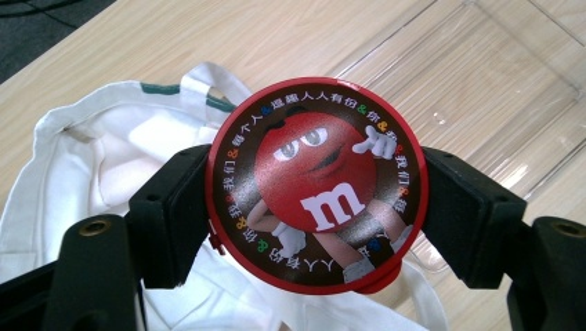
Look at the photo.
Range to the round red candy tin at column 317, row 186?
87 mm

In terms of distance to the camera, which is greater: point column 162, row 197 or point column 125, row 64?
point column 125, row 64

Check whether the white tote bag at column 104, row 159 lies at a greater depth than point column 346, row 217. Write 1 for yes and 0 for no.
1

